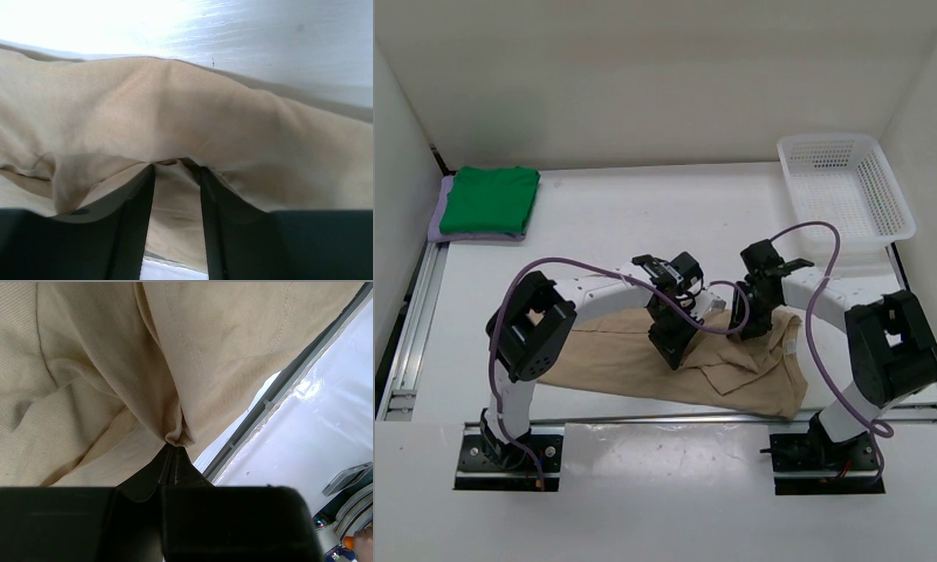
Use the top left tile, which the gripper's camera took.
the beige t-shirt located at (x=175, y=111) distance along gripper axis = 0.007 m
